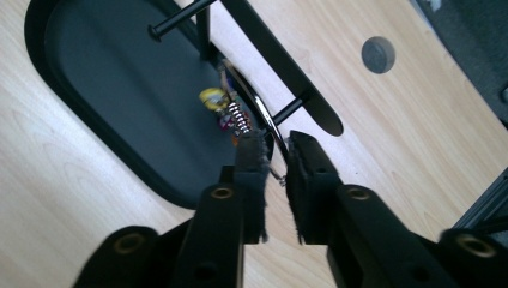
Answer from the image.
Which one is deeper in the image, the grey round cap or the end peg?
I'd go with the grey round cap.
Check whether the grey round cap measures more than 1.2 inches from side to side.
Yes.
